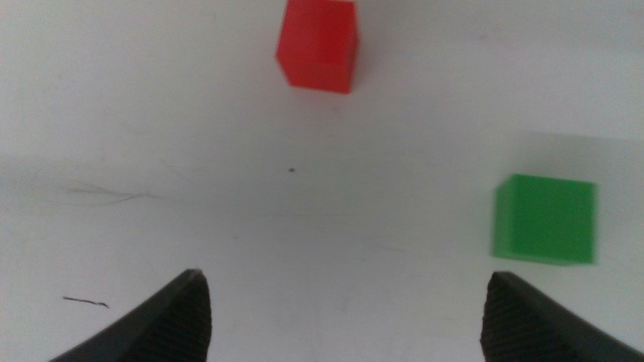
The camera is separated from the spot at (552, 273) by 31 cm.
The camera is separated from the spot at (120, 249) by 35 cm.
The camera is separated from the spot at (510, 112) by 34 cm.
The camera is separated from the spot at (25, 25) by 41 cm.
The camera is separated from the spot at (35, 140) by 38 cm.
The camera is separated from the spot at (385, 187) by 34 cm.
